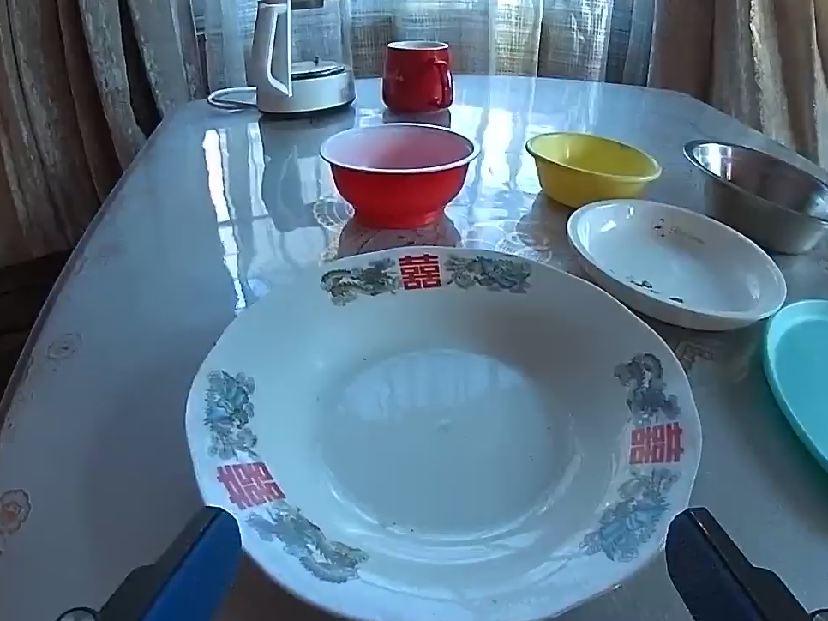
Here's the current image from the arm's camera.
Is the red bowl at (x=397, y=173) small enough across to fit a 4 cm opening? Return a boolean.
False
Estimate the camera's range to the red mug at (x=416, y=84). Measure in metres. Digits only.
0.585
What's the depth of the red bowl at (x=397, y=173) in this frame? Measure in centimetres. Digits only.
32.4
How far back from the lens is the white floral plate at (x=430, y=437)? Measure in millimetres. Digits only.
217
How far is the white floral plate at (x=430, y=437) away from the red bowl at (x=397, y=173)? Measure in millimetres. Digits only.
186
